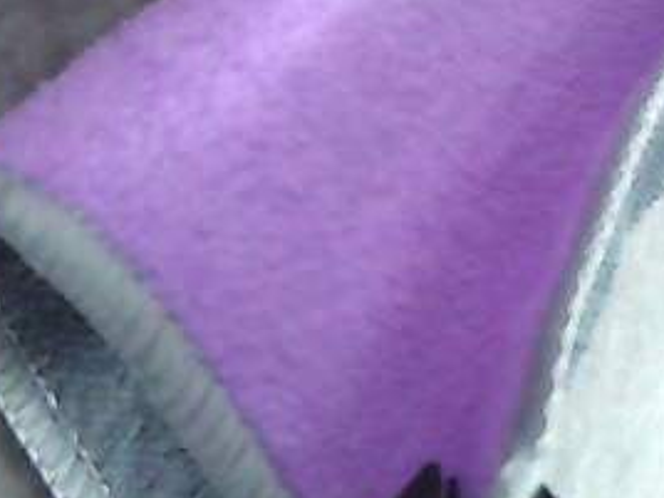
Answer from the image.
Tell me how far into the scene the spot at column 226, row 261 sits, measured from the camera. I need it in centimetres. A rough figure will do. 12 centimetres
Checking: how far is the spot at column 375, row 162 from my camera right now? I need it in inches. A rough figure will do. 5 inches
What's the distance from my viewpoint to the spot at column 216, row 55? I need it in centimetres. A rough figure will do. 13 centimetres
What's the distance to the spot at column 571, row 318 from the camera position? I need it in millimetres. 126 millimetres
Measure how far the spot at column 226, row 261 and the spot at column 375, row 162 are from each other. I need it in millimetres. 24 millimetres
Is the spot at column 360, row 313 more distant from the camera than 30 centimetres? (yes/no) No
